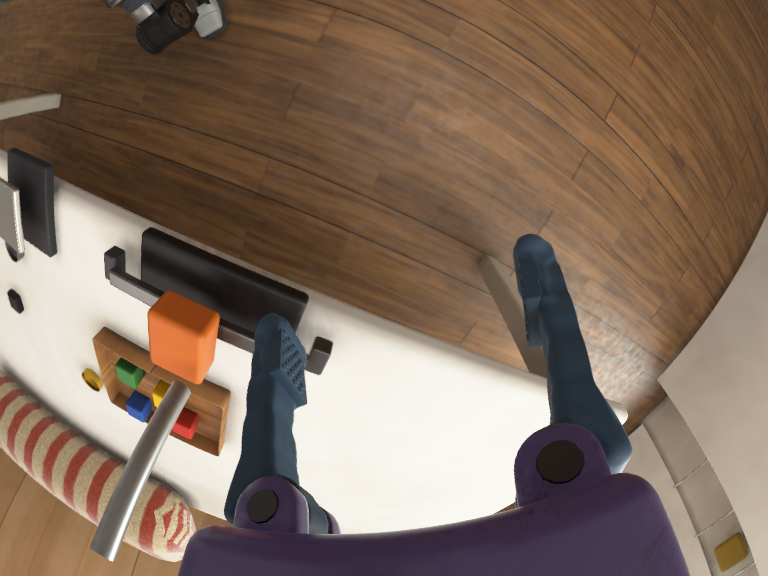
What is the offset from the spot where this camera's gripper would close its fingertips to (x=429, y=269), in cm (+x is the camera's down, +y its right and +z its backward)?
(-7.6, 16.4, -103.5)

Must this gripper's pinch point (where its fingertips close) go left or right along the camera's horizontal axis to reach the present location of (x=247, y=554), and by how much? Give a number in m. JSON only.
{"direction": "left", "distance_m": 0.030}

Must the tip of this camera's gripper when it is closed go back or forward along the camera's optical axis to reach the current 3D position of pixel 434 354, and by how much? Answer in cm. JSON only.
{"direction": "forward", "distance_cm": 23.0}

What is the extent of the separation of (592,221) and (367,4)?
113.8 centimetres

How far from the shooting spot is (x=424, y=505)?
0.603 meters

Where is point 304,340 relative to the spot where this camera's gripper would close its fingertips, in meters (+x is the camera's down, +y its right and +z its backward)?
(0.054, -0.098, -0.210)

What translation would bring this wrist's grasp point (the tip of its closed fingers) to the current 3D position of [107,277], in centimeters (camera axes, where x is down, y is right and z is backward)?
(-1.8, -32.0, -12.2)

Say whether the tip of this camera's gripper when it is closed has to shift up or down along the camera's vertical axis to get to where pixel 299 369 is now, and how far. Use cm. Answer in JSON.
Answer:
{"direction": "down", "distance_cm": 2.9}

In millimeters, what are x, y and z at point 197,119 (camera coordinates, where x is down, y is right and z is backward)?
(-601, -665, -869)

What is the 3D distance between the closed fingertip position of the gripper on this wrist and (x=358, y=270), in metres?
1.048

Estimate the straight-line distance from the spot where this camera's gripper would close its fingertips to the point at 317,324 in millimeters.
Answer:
217

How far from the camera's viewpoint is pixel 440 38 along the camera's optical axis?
755mm

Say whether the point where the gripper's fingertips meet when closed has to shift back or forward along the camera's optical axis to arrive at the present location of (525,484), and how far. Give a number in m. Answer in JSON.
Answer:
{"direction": "back", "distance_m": 0.091}

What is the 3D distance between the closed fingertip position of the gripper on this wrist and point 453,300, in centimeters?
113.8

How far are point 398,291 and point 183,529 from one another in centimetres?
111.9

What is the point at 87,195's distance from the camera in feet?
0.898

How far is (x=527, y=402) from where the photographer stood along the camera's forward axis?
0.405 m

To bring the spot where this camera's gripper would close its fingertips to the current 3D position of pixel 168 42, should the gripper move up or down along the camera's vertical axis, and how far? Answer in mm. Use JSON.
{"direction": "up", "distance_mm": 631}

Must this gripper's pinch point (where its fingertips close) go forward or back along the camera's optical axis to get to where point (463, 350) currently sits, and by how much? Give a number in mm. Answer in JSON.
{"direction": "forward", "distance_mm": 258}

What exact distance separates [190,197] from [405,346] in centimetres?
109.7
